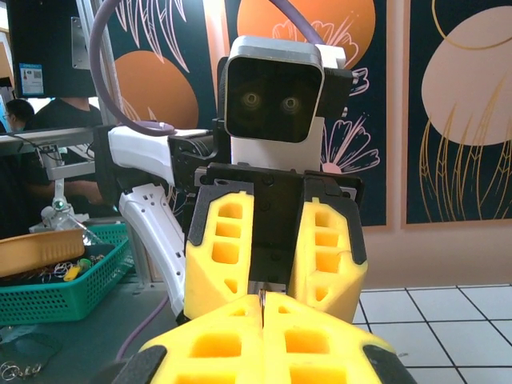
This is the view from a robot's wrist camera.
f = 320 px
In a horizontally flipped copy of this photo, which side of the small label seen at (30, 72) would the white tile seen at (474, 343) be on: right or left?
Left
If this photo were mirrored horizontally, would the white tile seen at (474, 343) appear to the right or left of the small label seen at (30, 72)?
Left
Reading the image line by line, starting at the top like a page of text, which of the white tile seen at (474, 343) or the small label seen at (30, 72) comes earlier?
The small label
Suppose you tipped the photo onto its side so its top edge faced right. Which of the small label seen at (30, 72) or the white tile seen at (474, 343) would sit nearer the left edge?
The white tile
